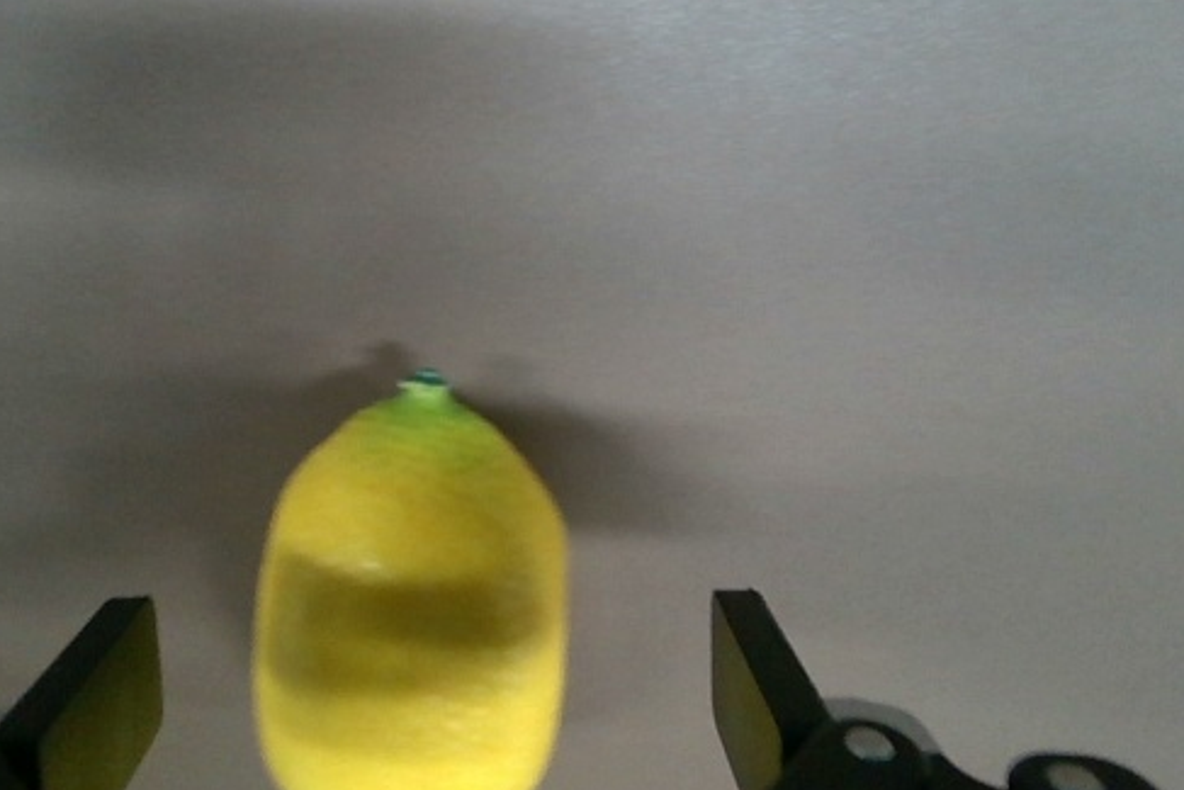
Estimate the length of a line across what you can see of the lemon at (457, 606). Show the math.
Real size ≈ 5.7 cm
Opposite edges: (258, 606), (565, 606)
Size in pixels = 565 - 258 = 307 px
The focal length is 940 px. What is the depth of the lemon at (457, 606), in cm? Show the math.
Depth = focal length × real size / size in pixels = 940 × 5.7 / 307 = 17.5 cm
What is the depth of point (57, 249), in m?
0.198
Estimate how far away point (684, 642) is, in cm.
22.6
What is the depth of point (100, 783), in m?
0.127
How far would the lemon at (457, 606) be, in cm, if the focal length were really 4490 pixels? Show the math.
Depth = focal length × real size / size in pixels = 4490 × 5.7 / 307 = 83.4 cm
